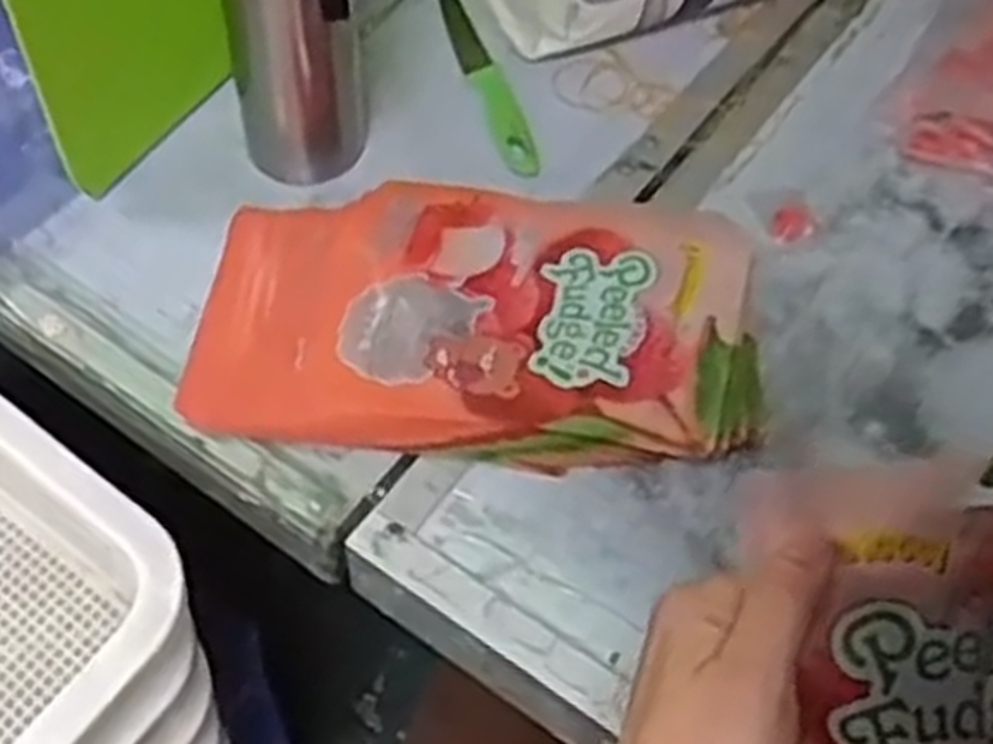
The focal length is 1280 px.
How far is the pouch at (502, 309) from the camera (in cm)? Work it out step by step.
Edges: (204, 308), (760, 367)
Real size ≈ 32.1 cm
Size in the image = √((760 - 204)² + (367 - 308)²) = 559 px
Depth = focal length · real size / size in the image = 1280 · 32.1 / 559 = 73.5 cm
